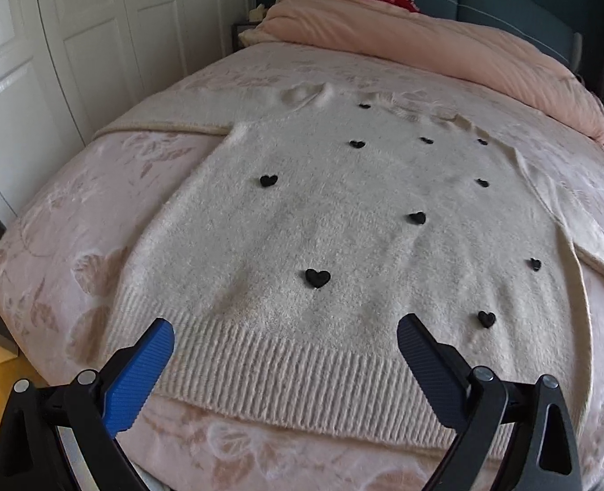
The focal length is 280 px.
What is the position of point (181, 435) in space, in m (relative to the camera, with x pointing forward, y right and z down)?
(0.137, -0.077, 0.127)

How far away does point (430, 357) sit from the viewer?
0.267ft

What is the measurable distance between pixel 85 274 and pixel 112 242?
0.043 metres

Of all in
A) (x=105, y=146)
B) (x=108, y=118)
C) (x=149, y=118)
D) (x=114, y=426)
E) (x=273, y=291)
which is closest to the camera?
(x=114, y=426)

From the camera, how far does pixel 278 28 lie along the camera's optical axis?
77.8 cm

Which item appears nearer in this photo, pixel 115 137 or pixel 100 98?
pixel 115 137

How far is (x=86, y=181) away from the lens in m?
0.275

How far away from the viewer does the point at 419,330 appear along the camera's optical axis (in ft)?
0.309

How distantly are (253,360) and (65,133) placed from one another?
122.6 centimetres

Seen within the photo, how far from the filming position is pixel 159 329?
92 millimetres

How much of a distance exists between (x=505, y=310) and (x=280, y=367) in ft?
0.660

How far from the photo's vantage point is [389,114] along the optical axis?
419 mm

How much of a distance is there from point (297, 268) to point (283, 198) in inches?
3.30

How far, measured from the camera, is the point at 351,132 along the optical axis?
0.363 m

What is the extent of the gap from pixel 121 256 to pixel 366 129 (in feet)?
1.176

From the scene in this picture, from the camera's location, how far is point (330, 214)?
252 millimetres

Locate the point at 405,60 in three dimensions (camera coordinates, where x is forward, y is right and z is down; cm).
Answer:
(74.2, 37.1, -63.3)

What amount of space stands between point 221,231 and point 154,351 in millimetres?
158

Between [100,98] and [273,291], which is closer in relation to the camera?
[273,291]

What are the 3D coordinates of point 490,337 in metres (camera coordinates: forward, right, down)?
(0.176, 0.155, 0.075)

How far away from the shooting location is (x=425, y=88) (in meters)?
0.593

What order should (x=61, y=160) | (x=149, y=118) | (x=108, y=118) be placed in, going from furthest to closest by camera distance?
(x=108, y=118), (x=61, y=160), (x=149, y=118)
